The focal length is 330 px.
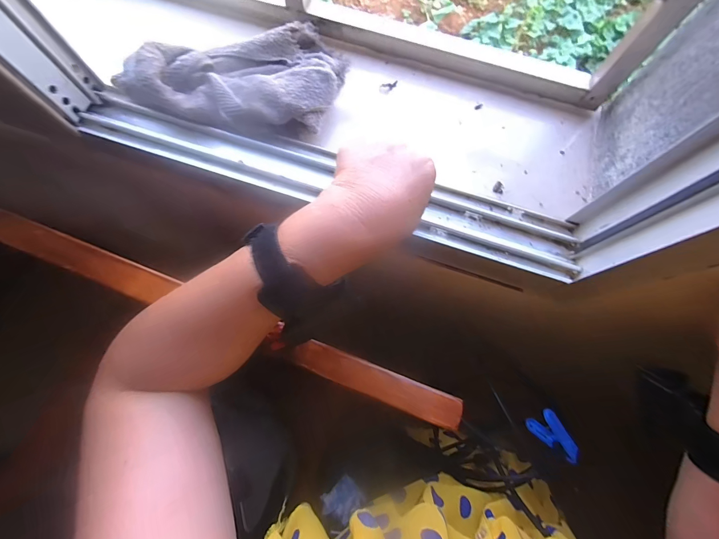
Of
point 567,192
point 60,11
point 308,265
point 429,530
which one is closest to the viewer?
point 308,265

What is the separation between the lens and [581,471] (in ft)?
1.445

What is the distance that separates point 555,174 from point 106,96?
51.9 cm

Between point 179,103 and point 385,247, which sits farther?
point 179,103

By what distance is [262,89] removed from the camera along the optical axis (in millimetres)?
342

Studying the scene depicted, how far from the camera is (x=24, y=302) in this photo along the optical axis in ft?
5.078

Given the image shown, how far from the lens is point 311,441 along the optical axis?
90.2 centimetres

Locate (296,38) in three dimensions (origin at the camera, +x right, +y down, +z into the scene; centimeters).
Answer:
(-7.7, -28.4, 40.1)

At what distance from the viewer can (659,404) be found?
303mm

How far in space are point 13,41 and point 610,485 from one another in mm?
786

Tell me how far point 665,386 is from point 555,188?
8.61 inches

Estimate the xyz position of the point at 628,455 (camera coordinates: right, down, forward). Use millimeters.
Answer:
(331, 229, 404)

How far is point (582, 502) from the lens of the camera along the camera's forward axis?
0.434 metres

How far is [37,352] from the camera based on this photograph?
1.599 m

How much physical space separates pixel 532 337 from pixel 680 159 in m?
0.298

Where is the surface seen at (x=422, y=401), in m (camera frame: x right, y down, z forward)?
(0.059, 0.124, 0.308)

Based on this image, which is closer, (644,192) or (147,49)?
(644,192)

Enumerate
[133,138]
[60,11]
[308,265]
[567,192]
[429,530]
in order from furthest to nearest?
[60,11], [567,192], [133,138], [429,530], [308,265]

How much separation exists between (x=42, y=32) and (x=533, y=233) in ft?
1.660

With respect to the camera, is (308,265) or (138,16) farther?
(138,16)

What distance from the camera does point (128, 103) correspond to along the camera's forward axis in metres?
0.372

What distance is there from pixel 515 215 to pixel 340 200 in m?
0.227

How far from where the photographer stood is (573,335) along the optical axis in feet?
1.406
